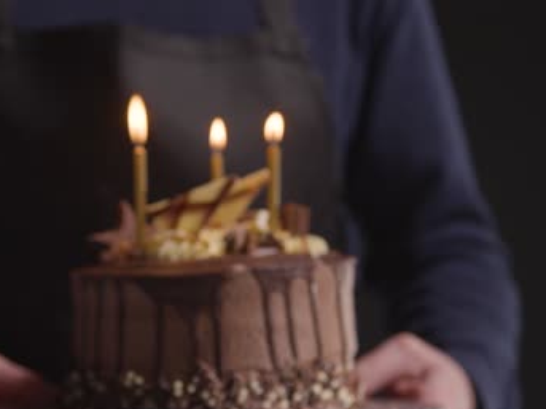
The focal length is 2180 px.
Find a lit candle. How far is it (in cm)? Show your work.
Location: (139, 163)
Edges: (137, 96), (142, 245)
Apparent size = √((142 − 137)² + (245 − 96)²) = 149 px
Physical size ≈ 8.6 cm
Depth = focal length × physical size ÷ apparent size = 2180 × 8.6 ÷ 149 = 125.8 cm
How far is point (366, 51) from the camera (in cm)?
161.7
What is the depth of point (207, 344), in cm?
123.2
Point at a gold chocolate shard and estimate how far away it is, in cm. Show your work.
Location: (209, 204)
Edges: (152, 223), (268, 179)
Apparent size = √((268 − 152)² + (223 − 179)²) = 124 px
Physical size ≈ 7.2 cm
Depth = focal length × physical size ÷ apparent size = 2180 × 7.2 ÷ 124 = 126.6 cm
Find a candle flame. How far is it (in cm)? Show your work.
Location: (137, 120)
Edges: (136, 94), (139, 144)
Apparent size = √((139 − 136)² + (144 − 94)²) = 50 px
Physical size ≈ 2.8 cm
Depth = focal length × physical size ÷ apparent size = 2180 × 2.8 ÷ 50 = 122.1 cm
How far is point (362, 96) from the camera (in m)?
1.620
